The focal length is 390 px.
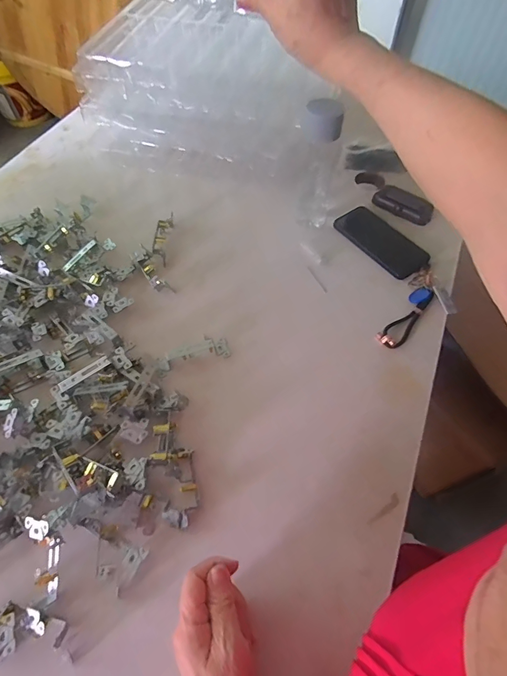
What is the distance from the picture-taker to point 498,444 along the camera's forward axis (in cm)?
80.6

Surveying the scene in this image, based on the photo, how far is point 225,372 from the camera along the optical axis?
1.788ft

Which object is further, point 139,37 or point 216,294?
point 139,37

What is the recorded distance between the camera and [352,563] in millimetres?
421

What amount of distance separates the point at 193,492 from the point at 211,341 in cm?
20.2

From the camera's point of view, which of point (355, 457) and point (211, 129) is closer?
point (355, 457)

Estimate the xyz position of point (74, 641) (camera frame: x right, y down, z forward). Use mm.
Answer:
(-176, 299, 380)

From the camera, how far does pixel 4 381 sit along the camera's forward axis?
0.53 m

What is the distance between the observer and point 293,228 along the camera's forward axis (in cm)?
70.7

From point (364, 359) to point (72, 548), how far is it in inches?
16.99

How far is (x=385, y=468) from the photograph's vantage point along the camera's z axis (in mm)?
473

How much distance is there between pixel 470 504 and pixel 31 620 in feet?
2.83

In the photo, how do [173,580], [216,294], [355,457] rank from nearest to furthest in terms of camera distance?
[173,580]
[355,457]
[216,294]

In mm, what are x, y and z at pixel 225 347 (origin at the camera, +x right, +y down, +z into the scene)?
(-40, 14, 563)

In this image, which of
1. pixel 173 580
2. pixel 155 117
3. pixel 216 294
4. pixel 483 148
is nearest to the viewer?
pixel 483 148

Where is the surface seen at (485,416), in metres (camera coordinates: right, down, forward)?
(0.507, 0.171, 0.843)

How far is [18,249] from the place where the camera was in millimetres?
657

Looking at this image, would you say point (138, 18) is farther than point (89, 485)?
Yes

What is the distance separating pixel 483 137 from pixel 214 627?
467 mm

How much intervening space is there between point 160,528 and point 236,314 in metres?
0.31

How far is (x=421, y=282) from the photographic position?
628 millimetres

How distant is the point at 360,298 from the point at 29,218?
23.59 inches

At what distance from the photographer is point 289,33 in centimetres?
38.6
